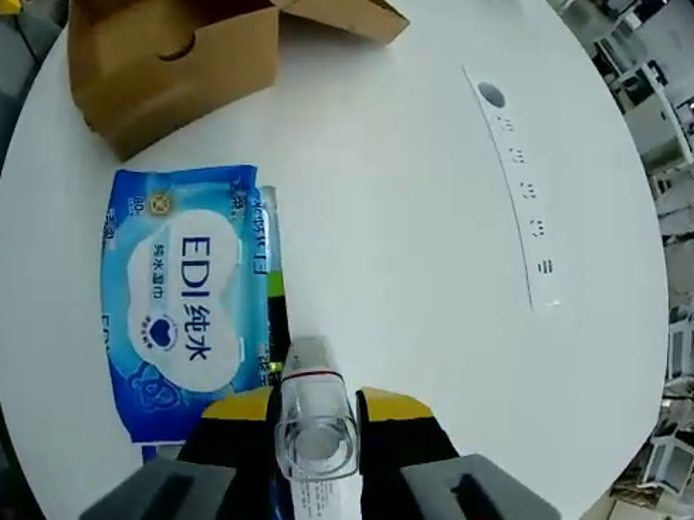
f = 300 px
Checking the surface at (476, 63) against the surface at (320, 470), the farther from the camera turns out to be the surface at (476, 63).
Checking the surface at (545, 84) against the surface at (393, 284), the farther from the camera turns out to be the surface at (545, 84).
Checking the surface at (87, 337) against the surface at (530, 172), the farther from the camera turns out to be the surface at (530, 172).
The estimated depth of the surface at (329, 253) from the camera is 22.3 cm.
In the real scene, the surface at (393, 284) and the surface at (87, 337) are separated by 25.3 cm, point to point.
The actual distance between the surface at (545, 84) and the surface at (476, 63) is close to 17.2 cm.
